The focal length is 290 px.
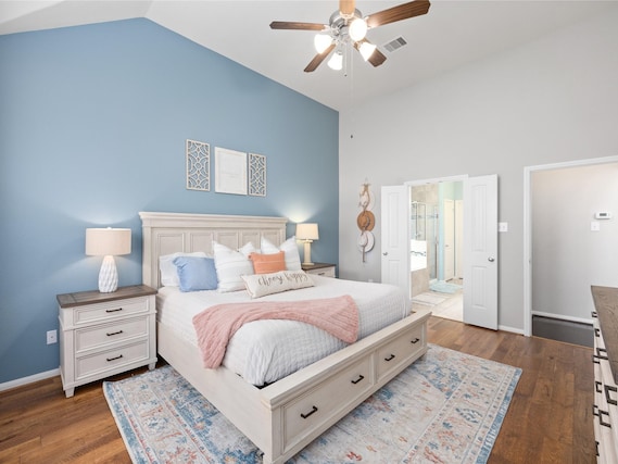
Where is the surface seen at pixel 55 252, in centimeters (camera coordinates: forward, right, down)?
(246, -221, 18)

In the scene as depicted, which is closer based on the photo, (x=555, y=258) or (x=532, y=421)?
(x=532, y=421)

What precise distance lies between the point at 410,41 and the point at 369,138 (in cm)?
174

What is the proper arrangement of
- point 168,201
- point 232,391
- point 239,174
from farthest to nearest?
point 239,174, point 168,201, point 232,391

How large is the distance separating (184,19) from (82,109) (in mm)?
1411

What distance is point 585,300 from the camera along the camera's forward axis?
415 cm

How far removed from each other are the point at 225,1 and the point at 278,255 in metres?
2.56

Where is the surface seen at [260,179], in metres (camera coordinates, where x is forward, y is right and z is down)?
(4.12, -0.70, -0.74)

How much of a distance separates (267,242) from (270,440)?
7.32 ft

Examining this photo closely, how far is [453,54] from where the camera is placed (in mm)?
3806

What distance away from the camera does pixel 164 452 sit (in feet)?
5.38

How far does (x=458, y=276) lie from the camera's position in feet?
24.9

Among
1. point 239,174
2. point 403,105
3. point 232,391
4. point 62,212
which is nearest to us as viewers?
point 232,391

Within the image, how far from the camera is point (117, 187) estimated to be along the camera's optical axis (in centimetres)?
281

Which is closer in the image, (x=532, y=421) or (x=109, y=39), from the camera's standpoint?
(x=532, y=421)

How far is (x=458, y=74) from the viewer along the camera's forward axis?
414cm

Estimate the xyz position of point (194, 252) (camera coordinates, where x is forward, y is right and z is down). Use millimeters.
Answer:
(3222, -1280, 230)

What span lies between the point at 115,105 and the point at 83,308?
1.93m

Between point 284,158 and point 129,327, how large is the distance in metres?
3.05

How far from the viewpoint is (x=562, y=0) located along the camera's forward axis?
299 cm

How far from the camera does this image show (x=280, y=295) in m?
2.62

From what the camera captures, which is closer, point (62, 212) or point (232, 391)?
point (232, 391)

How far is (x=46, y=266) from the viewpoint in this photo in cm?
241
